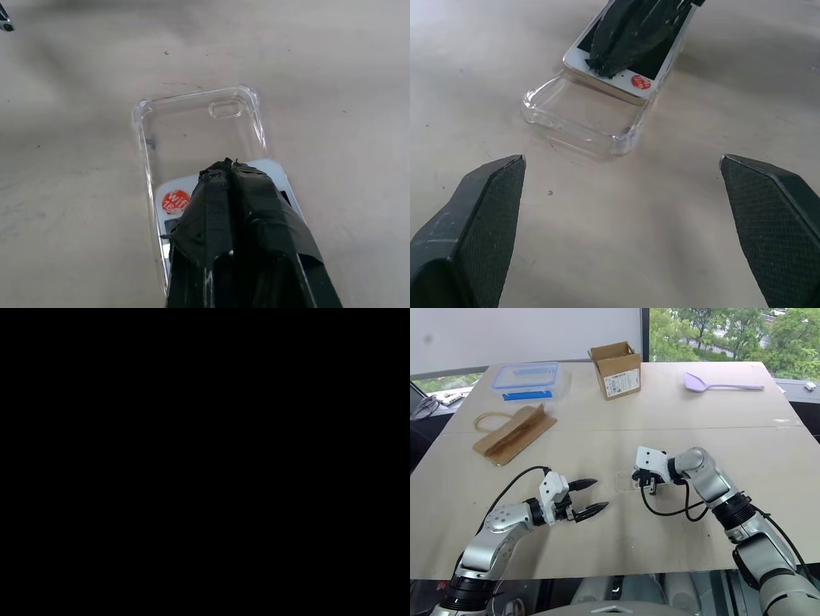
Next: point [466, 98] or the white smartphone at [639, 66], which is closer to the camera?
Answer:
point [466, 98]
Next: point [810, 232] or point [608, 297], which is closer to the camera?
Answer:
point [810, 232]
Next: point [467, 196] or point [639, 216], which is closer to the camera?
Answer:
point [467, 196]
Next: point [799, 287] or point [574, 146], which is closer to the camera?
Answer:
point [799, 287]
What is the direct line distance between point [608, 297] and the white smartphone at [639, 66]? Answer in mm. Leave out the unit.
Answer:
126
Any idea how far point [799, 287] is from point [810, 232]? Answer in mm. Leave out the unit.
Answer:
12
